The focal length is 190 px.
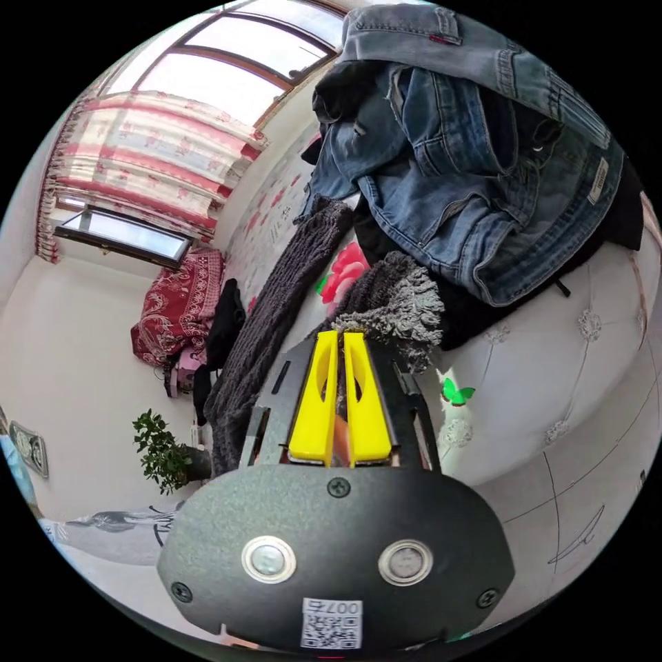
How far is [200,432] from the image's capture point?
106.4cm

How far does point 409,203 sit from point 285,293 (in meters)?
0.36

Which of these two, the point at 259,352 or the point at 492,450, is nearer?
the point at 492,450

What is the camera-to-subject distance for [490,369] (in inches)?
6.43

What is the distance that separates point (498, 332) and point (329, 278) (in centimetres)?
31.7

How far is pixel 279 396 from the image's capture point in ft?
0.26

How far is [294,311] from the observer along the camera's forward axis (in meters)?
0.45

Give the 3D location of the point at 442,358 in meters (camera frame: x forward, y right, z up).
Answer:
(0.205, 0.125, -0.022)

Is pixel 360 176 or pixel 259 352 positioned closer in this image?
pixel 360 176

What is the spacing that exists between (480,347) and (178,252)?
6.638 ft

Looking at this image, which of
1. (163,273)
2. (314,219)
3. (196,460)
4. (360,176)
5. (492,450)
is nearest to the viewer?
(492,450)

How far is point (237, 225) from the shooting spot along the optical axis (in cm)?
145.6

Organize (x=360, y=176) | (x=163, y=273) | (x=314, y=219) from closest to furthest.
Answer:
(x=360, y=176) < (x=314, y=219) < (x=163, y=273)

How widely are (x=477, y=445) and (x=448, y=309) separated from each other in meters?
0.15

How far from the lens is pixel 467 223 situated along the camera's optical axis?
16.3 cm

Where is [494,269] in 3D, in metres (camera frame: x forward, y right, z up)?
(0.151, 0.164, 0.071)

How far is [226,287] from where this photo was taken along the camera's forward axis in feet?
3.23

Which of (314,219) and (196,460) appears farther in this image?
(196,460)

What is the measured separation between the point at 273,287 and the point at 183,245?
1591 millimetres

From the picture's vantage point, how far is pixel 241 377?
58.5 centimetres

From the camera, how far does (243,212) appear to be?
1.39m

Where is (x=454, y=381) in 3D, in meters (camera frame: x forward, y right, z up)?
(0.190, 0.133, -0.046)

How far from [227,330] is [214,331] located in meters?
0.13
